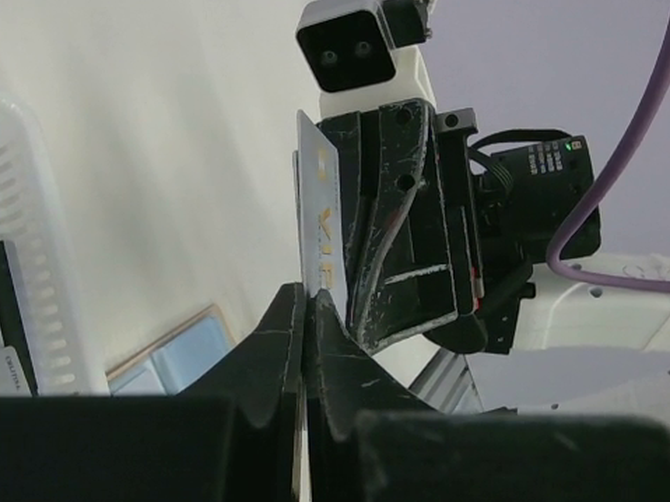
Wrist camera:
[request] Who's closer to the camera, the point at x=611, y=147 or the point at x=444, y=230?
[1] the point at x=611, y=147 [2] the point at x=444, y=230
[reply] 2
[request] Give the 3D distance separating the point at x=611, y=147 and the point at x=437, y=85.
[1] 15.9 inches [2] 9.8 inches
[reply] 2
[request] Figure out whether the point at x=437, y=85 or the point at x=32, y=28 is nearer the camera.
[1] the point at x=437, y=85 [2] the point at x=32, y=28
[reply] 2
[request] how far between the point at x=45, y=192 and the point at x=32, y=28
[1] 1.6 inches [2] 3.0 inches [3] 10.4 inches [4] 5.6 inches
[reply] 4
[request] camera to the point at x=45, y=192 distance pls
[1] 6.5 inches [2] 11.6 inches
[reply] 2
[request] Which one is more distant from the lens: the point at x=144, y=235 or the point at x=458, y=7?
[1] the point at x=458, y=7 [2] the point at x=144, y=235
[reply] 1
